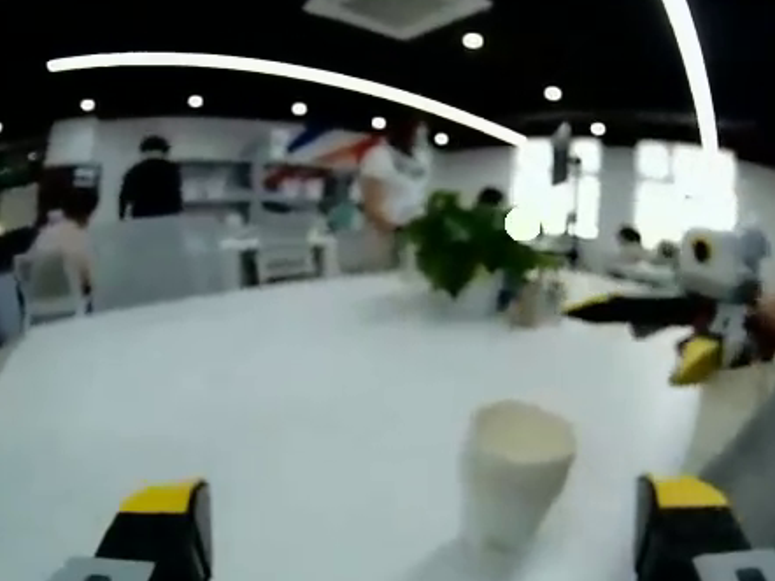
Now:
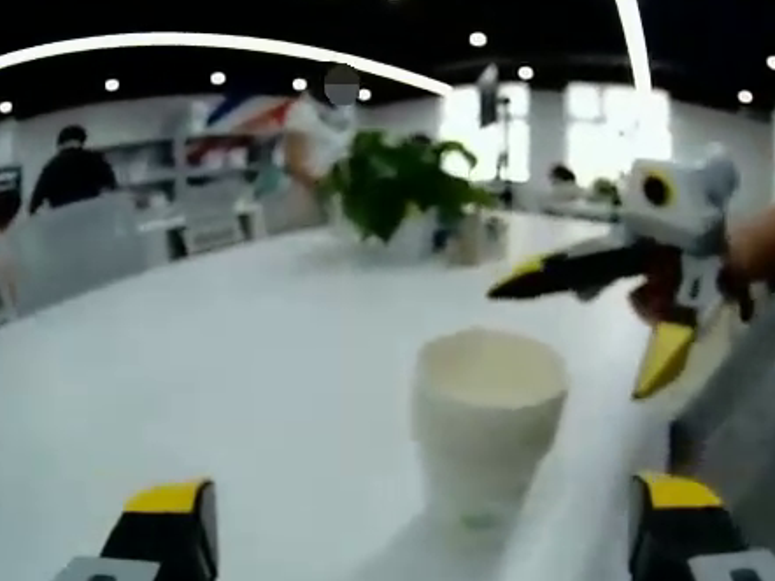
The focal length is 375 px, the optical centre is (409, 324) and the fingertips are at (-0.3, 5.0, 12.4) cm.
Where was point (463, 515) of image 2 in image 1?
[489, 541]
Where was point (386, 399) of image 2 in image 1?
[440, 444]
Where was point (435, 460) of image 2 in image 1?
[474, 496]
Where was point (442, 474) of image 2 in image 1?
[478, 507]
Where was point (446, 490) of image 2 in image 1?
[479, 520]
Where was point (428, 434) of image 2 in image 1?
[472, 477]
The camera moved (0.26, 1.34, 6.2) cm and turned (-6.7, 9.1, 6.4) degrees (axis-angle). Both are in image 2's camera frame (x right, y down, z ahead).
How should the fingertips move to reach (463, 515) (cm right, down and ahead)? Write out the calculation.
Match in image 1: (489, 541)
Lens distortion: too large to triangulate
Depth by eye ≈ 18.8 cm
Right of the camera ≈ 3.0 cm
Down from the camera ≈ 10.6 cm
From the fingertips = (right, down, depth) - fingertips = (3.0, 10.6, 18.8) - (-0.3, 5.0, 12.4) = (3.3, 5.6, 6.4) cm
Is that point where the fingertips would close? no
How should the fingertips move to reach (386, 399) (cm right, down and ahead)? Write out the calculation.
Match in image 1: (440, 444)
Lens distortion: small
Corrected for the turn = (440, 444) rotated by (6.7, -9.1, -6.4) degrees = (391, 396)
Shift in x = 391 - 386 = 5 px, too small to triangulate
Depth by eye ≈ 34.2 cm
Right of the camera = (x - centre x) · depth / focal length = (386 - 409) · 34.2 / 375 = -2.1 cm
Down from the camera = (y - centre y) · depth / focal length = (399 - 324) · 34.2 / 375 = 6.8 cm
From the fingertips = (right, down, depth) - fingertips = (-2.1, 6.8, 34.2) - (-0.3, 5.0, 12.4) = (-1.8, 1.8, 21.8) cm
Is that point where the fingertips would close? no
